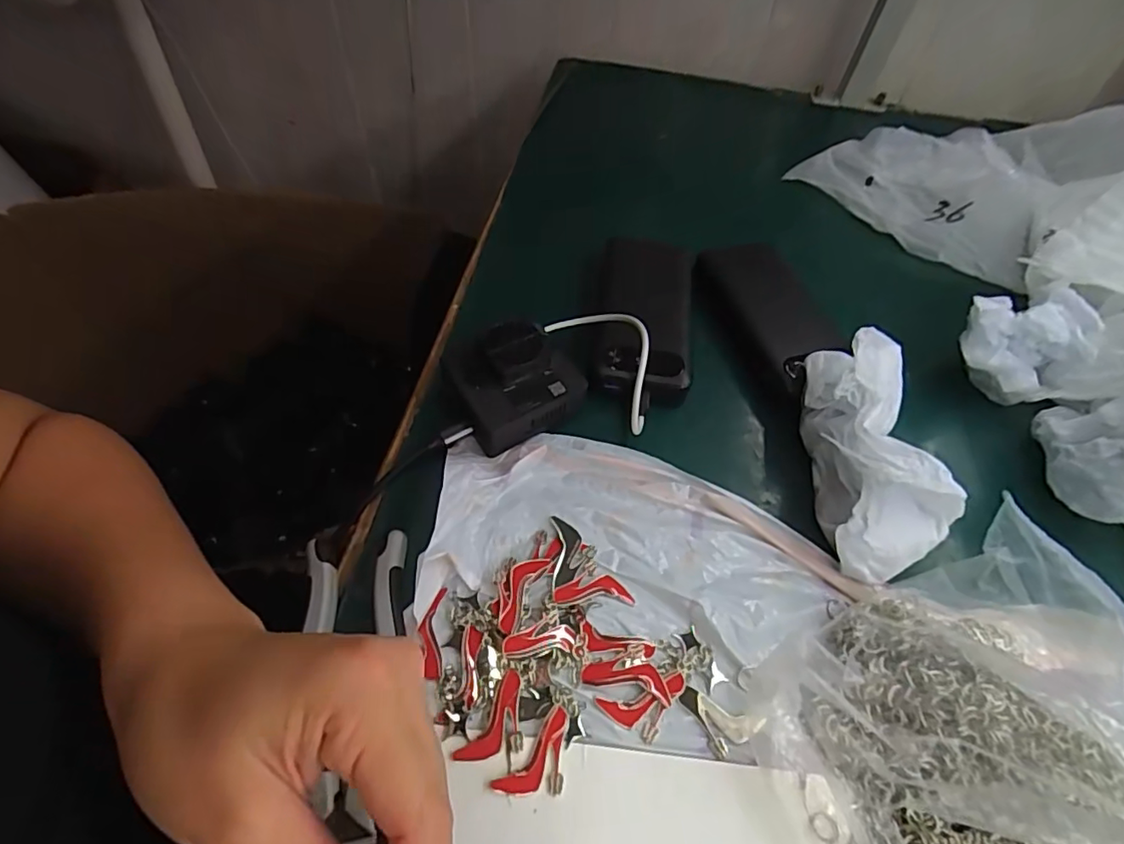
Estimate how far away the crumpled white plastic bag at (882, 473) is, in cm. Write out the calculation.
Edge pixels: (818, 351), (914, 564)
Physical size ≈ 14.0 cm
Apparent size = √((914 − 818)² + (564 − 351)²) = 234 px
Focal length ≈ 550 px
Distance from the camera = focal length × physical size ÷ apparent size = 550 × 14.0 ÷ 234 = 32.9 cm
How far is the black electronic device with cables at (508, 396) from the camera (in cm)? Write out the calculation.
Edge pixels: (474, 436), (583, 374)
Physical size ≈ 8.4 cm
Apparent size = √((583 − 474)² + (436 − 374)²) = 125 px
Distance from the camera = focal length × physical size ÷ apparent size = 550 × 8.4 ÷ 125 = 37.0 cm
